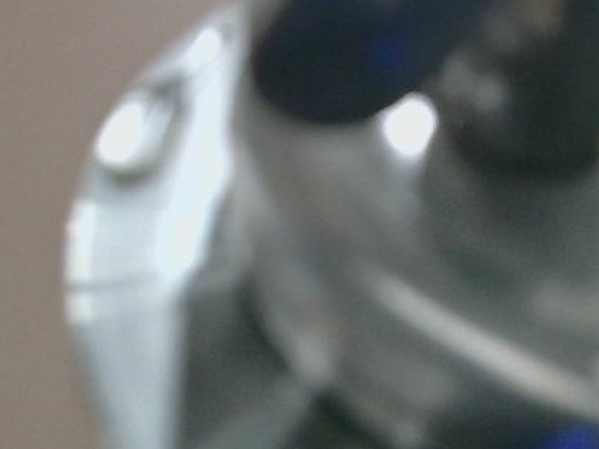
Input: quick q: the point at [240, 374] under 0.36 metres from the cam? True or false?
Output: true
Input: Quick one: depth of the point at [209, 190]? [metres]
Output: 0.233 metres
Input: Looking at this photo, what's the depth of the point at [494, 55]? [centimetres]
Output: 21.9 centimetres
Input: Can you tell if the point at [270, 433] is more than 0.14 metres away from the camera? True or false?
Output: true
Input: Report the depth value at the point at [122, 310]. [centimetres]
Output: 21.5 centimetres
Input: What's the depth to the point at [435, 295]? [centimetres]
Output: 21.3 centimetres
